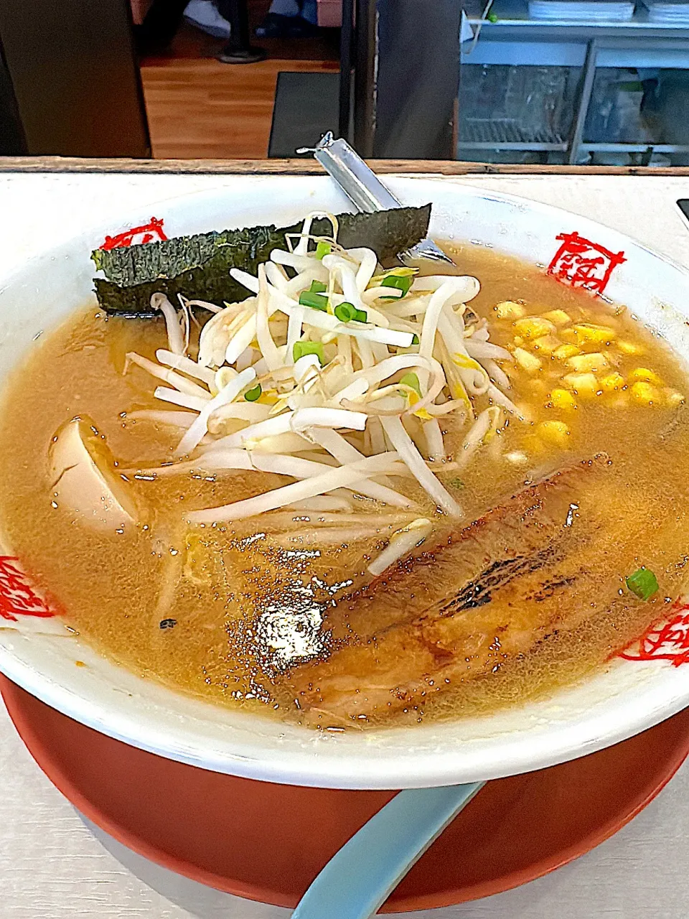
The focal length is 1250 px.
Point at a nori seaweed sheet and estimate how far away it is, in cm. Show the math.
Position in the image: (235, 251)
Edge pixels: (97, 284), (427, 220)
Apparent span = √((427 − 97)² + (284 − 220)²) = 336 px
Real span ≈ 10.6 cm
Distance = focal length × real span / apparent span = 1250 × 10.6 / 336 = 39.4 cm
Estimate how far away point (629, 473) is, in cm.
35.3
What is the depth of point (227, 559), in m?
0.33
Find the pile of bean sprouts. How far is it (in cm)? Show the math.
Position in the image: (329, 383)
Edge pixels: (128, 364), (508, 380)
Apparent span = √((508 − 128)² + (380 − 364)²) = 380 px
Real span ≈ 10.9 cm
Distance = focal length × real span / apparent span = 1250 × 10.9 / 380 = 35.9 cm
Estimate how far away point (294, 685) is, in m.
0.30
